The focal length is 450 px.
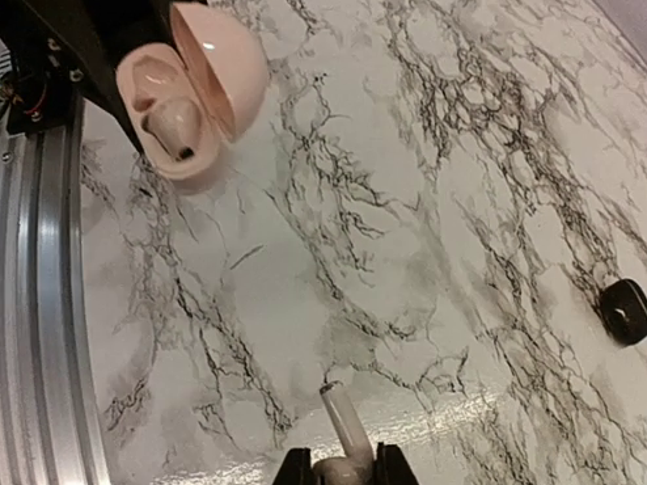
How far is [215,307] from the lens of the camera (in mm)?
296

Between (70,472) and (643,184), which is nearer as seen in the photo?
(70,472)

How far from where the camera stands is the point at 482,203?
0.353 metres

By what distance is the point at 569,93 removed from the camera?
433 mm

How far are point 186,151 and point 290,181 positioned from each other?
0.773 feet

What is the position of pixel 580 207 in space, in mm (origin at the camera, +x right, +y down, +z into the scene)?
(233, -31, 364)

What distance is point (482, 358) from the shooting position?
0.975ft

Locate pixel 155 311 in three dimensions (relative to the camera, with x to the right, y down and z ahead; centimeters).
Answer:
(-11.4, 4.7, 29.0)

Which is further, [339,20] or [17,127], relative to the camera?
[339,20]

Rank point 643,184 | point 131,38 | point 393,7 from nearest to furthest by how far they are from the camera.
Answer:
1. point 131,38
2. point 643,184
3. point 393,7

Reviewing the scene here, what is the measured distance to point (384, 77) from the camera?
406mm

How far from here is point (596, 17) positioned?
530 millimetres

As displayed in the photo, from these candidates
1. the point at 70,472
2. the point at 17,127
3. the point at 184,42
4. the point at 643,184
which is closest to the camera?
the point at 184,42

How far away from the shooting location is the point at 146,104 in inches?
4.74

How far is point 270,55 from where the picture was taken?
16.00 inches

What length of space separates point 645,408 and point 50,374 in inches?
17.76

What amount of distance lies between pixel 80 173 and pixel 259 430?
0.245 metres

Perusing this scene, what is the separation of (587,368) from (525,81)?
0.302 metres

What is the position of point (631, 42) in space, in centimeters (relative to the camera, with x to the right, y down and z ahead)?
(45.6, -29.7, 51.6)

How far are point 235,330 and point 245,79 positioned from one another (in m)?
0.214

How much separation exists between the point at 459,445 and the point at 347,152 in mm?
237

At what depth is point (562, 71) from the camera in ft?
1.477

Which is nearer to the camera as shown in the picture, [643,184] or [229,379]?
[229,379]
